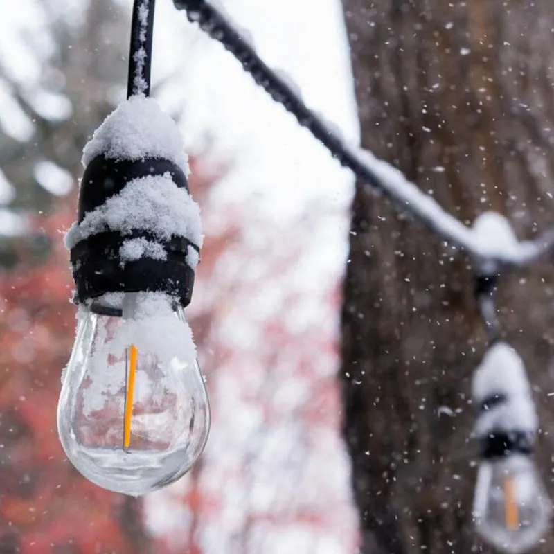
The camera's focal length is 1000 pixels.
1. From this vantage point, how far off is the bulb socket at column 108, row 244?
0.288 m.
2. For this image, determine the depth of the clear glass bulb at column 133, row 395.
0.296 m.
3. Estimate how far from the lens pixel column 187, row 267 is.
0.300 m.
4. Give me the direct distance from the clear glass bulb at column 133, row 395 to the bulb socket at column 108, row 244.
0.046 m.
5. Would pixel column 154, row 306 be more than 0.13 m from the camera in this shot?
Yes.
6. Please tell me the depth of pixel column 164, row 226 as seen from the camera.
0.292 m.
